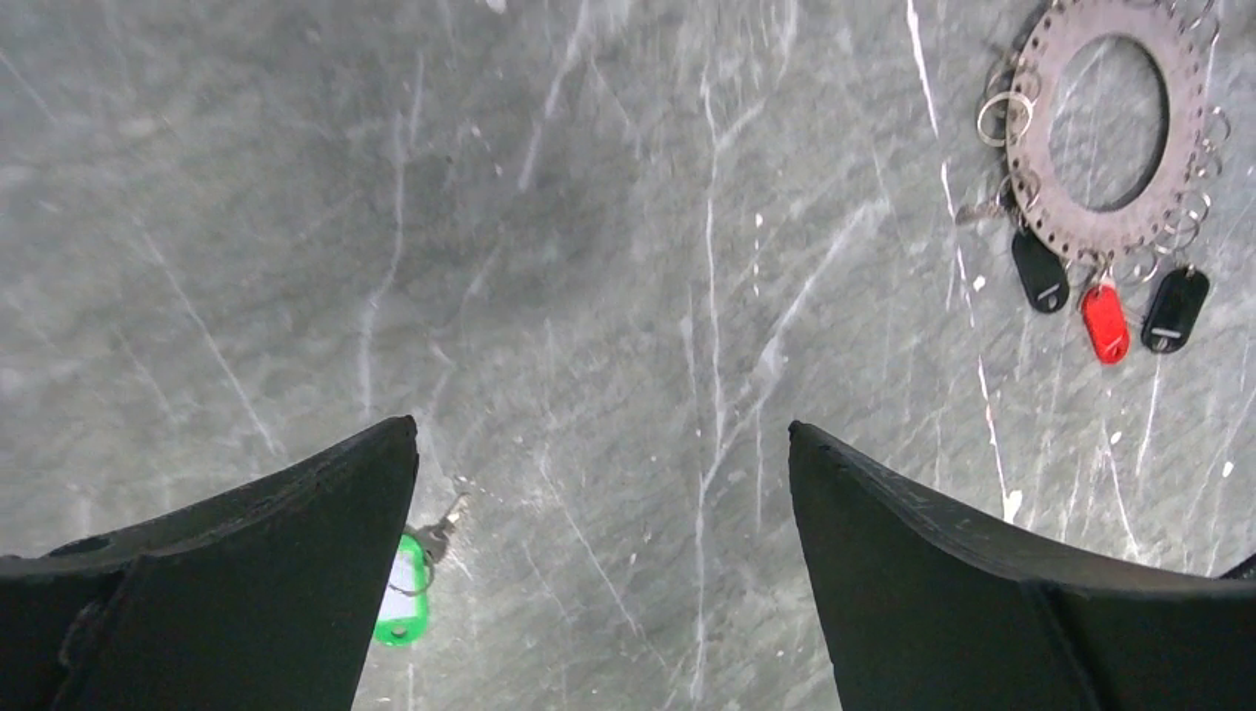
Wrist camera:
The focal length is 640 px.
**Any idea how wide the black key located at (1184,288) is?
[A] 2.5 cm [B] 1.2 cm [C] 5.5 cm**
[A]

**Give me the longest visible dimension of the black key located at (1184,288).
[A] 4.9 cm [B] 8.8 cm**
[A]

